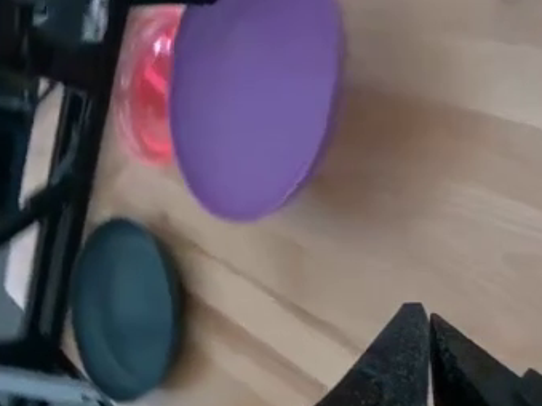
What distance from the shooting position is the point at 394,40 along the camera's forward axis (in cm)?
37.7

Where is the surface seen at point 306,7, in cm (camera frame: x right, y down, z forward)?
(2.4, -12.6, 34.3)

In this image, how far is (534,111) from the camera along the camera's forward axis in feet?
0.983

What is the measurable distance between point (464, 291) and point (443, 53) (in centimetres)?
16.4

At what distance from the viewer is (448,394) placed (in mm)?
79

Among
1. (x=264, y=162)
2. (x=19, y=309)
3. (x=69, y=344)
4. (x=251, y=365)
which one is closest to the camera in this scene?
(x=264, y=162)

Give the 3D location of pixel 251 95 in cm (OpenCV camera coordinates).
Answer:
(-1.1, -7.7, 38.8)

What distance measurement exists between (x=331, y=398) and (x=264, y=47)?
0.342m

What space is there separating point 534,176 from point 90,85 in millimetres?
513

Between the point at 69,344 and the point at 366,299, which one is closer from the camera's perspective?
the point at 366,299

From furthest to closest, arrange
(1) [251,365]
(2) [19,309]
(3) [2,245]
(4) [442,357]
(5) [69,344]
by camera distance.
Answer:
(2) [19,309] → (5) [69,344] → (3) [2,245] → (1) [251,365] → (4) [442,357]

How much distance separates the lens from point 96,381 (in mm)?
599

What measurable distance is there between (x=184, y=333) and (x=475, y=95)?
0.363m

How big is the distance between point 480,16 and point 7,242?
55.3cm

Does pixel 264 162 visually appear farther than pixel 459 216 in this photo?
Yes

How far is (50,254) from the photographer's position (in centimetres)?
70.5

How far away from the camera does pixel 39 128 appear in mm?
773

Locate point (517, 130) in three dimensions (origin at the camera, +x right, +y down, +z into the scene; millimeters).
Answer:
(154, -46, 306)

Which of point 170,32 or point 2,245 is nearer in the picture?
point 170,32

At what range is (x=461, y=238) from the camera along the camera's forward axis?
329mm

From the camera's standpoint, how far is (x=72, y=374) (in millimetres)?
690

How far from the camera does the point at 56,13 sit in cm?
32.9

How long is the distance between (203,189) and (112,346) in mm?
287
